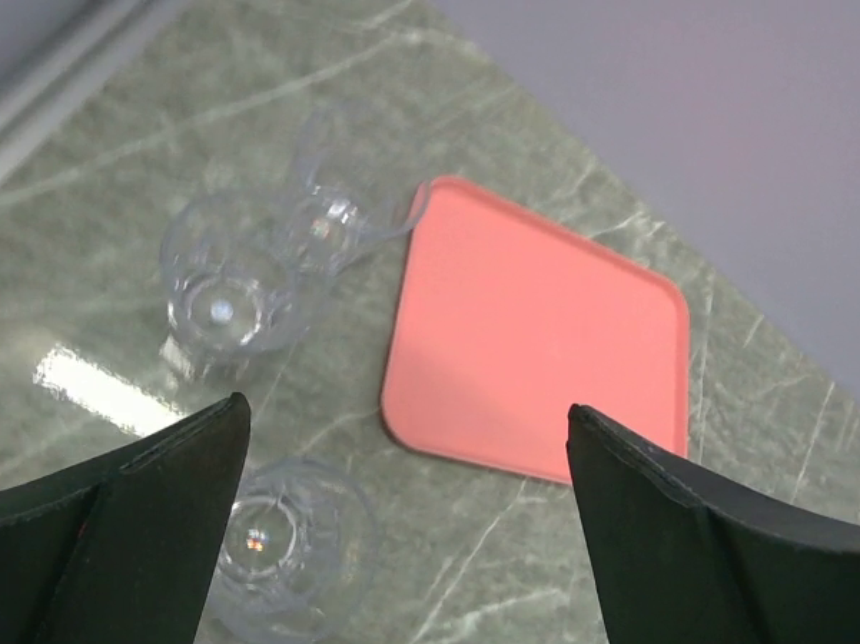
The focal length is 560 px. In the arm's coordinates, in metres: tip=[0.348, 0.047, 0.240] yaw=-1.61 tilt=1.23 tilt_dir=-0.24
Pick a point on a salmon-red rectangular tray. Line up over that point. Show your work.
Salmon-red rectangular tray: pixel (524, 321)
Where the gripper would land: (236, 469)
Gap right in the picture ≈ 0.216 m
Gap up in the picture ≈ 0.133 m
Picture right, in the arm's axes = (cos(yaw), sin(yaw)) = (cos(-1.61), sin(-1.61)) = (-0.039, -0.999)
Picture up, in the arm's axes = (-sin(yaw), cos(yaw)) = (0.999, -0.039)
Move = gap right × picture right + gap up × picture up = 0.216 × (-0.039, -0.999) + 0.133 × (0.999, -0.039) = (0.124, -0.221) m
New position = tip + move = (0.348, 0.047) + (0.124, -0.221) = (0.472, -0.174) m
Distance to move = √(0.124² + (-0.221)²) = 0.253 m
Lined up before moving (within 0.02 m)? 0.253 ≥ 0.02, so no
